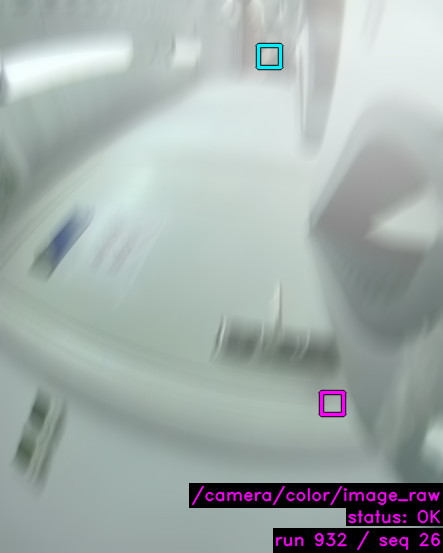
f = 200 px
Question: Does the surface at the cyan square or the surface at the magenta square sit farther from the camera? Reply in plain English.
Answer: The surface at the cyan square is further.

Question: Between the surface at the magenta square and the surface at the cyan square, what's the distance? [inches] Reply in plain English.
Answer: Close to 127.8in.

